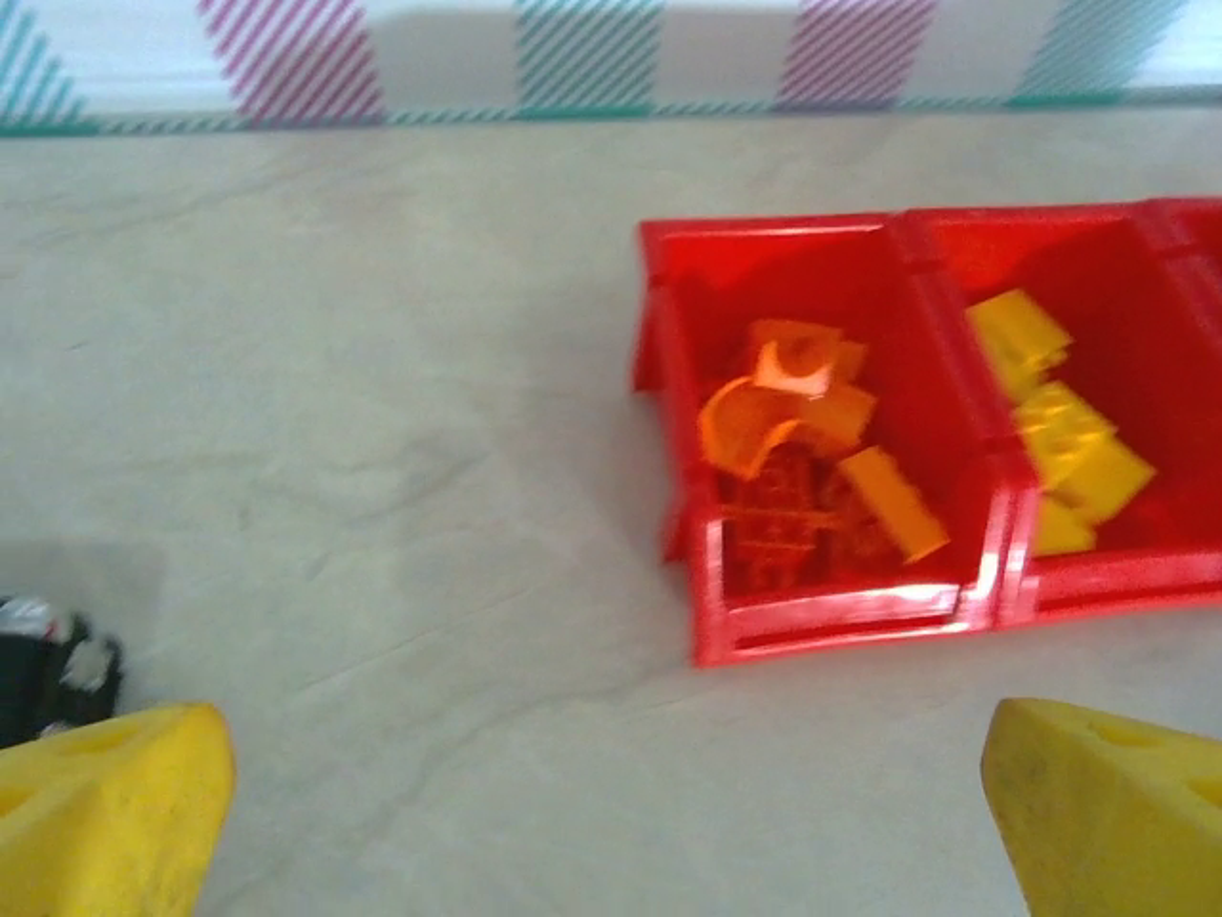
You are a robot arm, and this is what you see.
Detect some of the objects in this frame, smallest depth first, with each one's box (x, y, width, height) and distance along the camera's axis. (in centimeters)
1. yellow toy block: [836, 447, 113, 115], 29.6 cm
2. yellow toy block: [1035, 495, 61, 61], 31.2 cm
3. yellow toy block: [1014, 382, 101, 107], 31.3 cm
4. yellow toy block: [794, 382, 82, 76], 32.5 cm
5. yellow toy block: [1056, 437, 99, 88], 32.6 cm
6. orange toy block: [750, 321, 90, 76], 33.0 cm
7. red plastic bin: [909, 204, 313, 423], 34.3 cm
8. red plastic bin: [634, 214, 401, 451], 34.3 cm
9. yellow toy block: [968, 290, 105, 88], 36.1 cm

